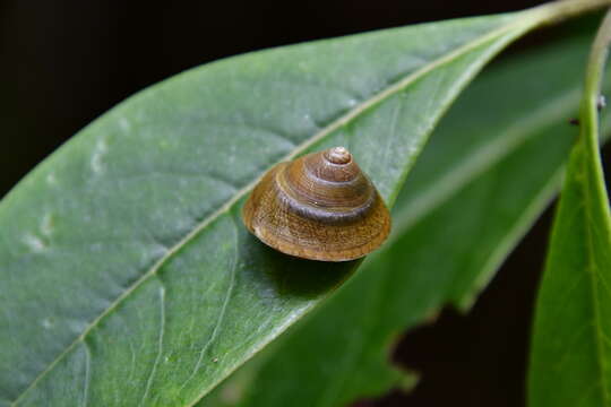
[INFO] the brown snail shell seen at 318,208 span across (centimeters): 1.9
